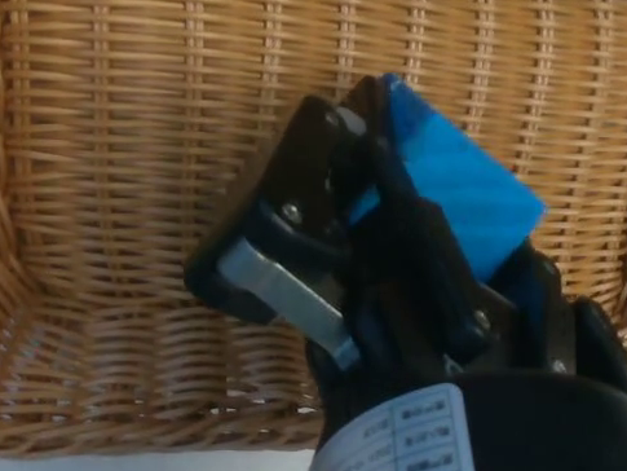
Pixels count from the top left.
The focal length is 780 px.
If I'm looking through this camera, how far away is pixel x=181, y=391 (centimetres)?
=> 27 centimetres
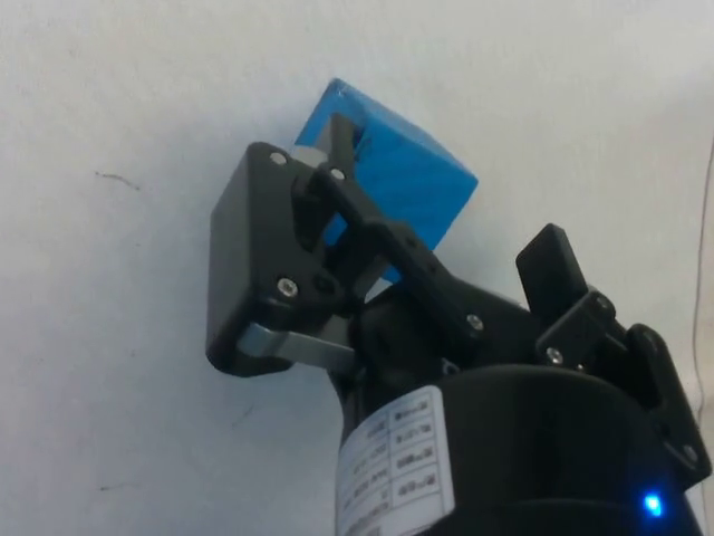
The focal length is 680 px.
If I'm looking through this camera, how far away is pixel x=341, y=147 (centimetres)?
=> 20 centimetres
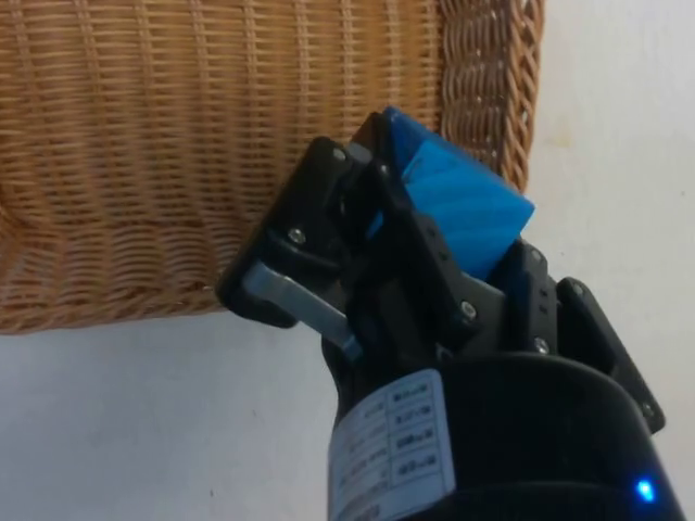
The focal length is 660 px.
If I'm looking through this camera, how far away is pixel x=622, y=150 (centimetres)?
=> 41 centimetres
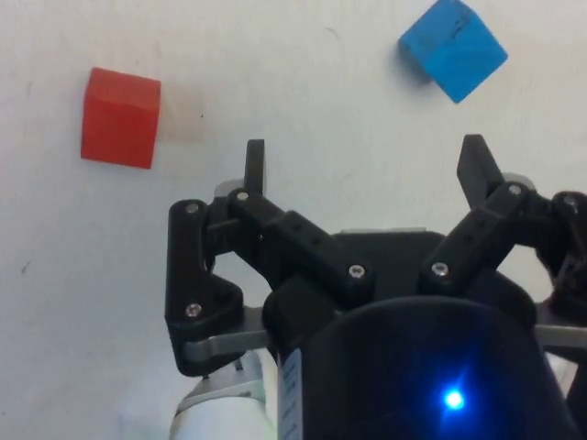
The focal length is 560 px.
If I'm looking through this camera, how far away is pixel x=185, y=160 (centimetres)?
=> 47 centimetres
